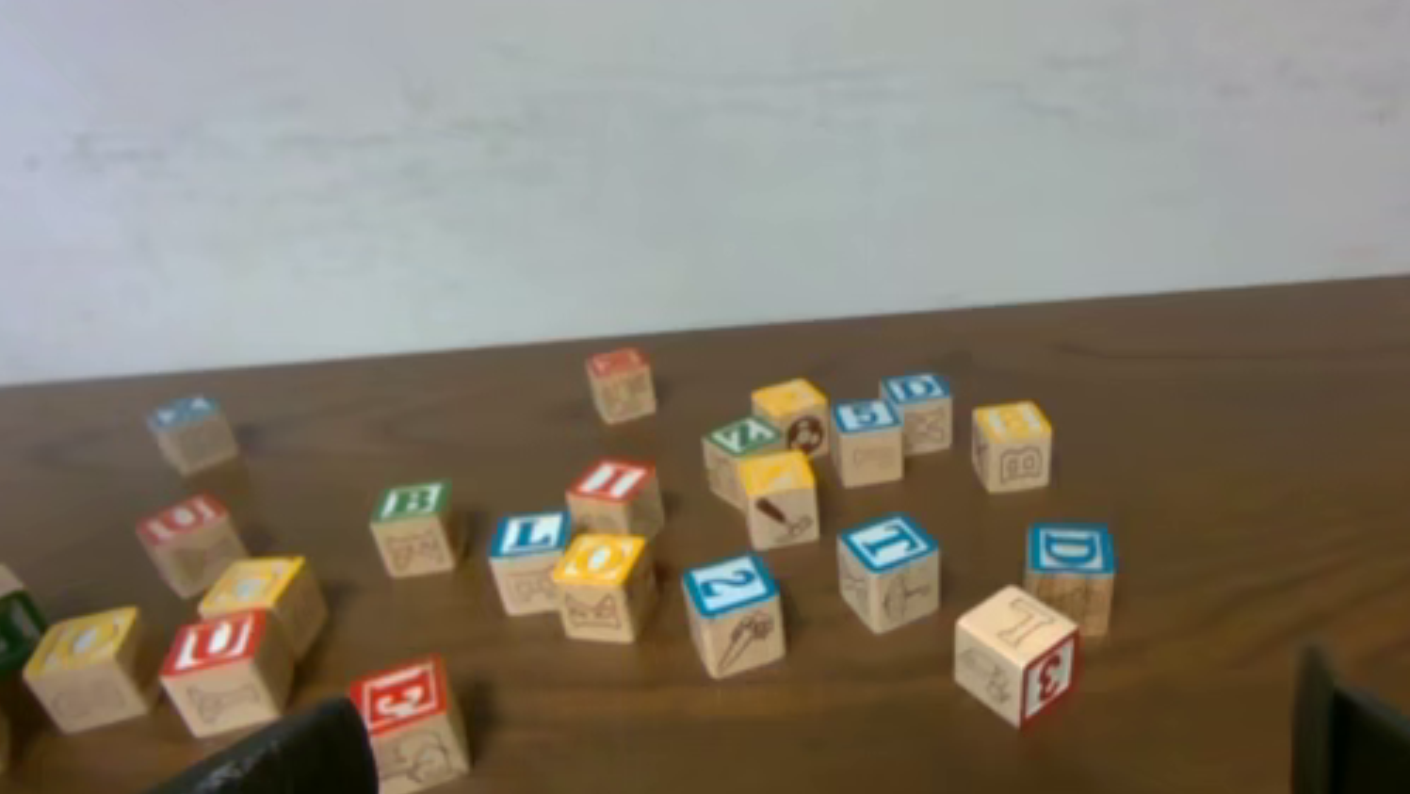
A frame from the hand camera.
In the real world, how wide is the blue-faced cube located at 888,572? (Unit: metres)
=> 0.041 m
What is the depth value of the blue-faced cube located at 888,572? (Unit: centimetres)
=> 34.1 cm
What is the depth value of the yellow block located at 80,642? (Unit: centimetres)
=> 33.1 cm
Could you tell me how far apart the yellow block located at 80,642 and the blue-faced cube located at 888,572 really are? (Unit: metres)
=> 0.296 m
